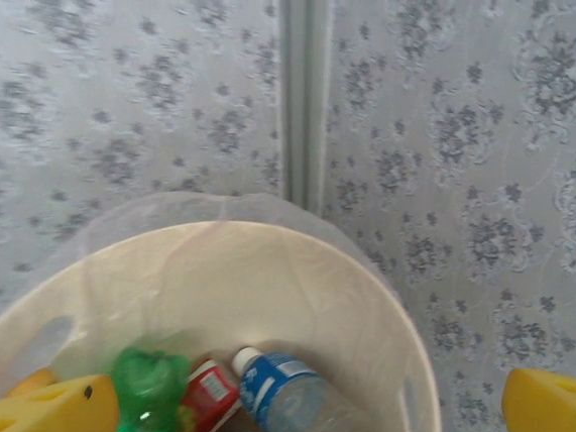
| the white-capped bottle observed depth | 11.0 inches. |
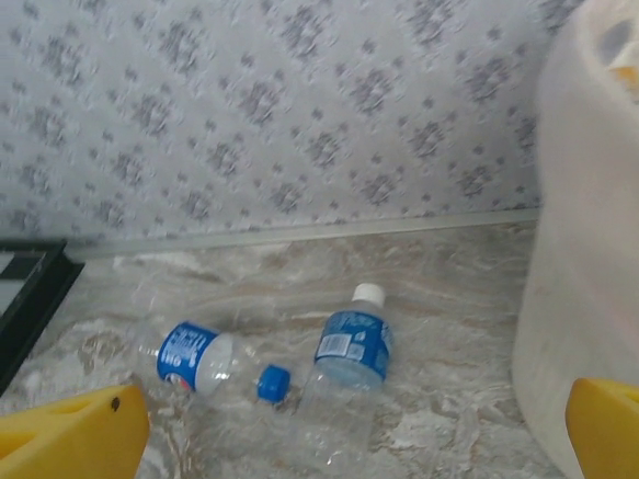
| the blue cap @ (274, 383) observed depth | 14.5 inches. |
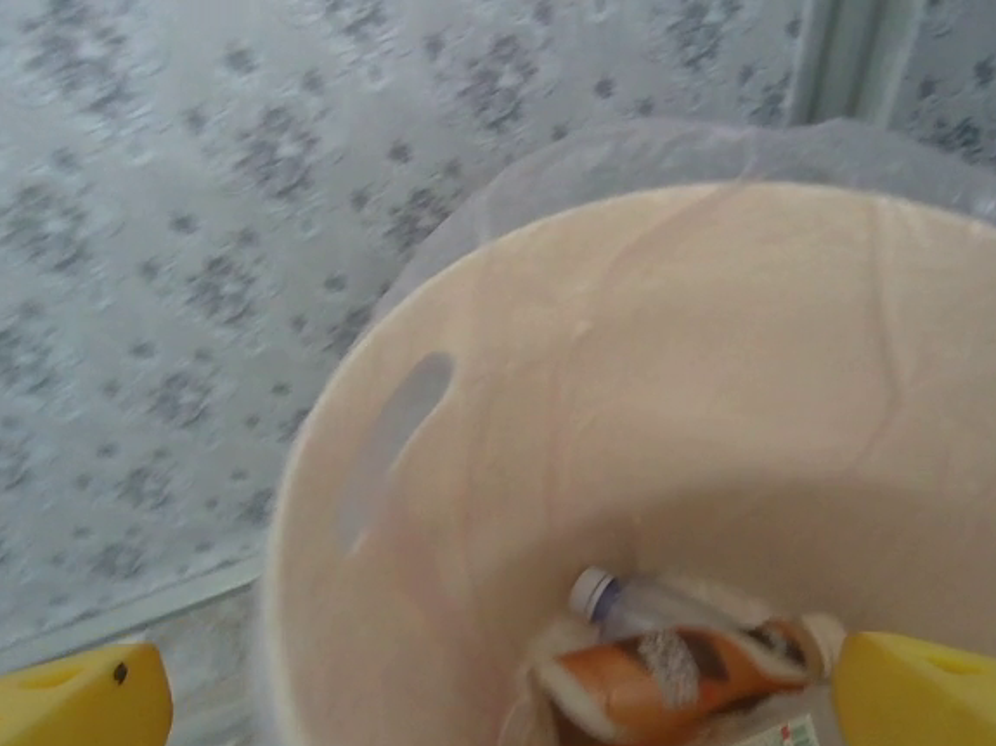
| the white cap @ (586, 592) observed depth | 17.3 inches. |
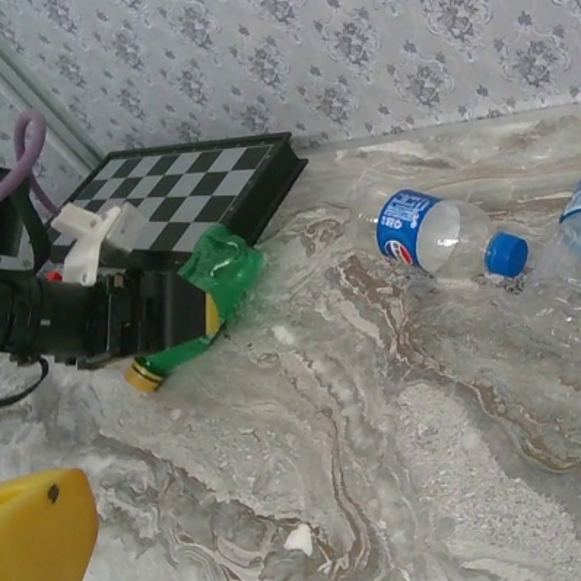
| the green bottle observed depth | 20.0 inches. |
